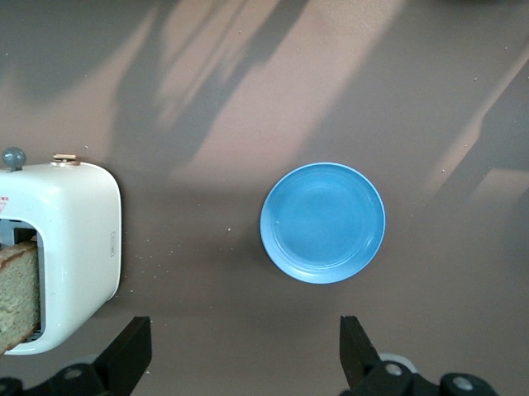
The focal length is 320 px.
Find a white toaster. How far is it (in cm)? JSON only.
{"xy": [71, 247], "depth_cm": 37.8}
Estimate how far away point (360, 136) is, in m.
0.510
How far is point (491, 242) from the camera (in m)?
0.549
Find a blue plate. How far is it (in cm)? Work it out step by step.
Pixel: (323, 223)
Opposite edges: (259, 223), (385, 223)
Size in pixels = 385 - 259 = 126 px
Real size ~ 20.2 cm
Depth = focal length * real size / size in pixels = 320 * 20.2 / 126 = 51.3 cm
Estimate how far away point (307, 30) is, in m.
0.479
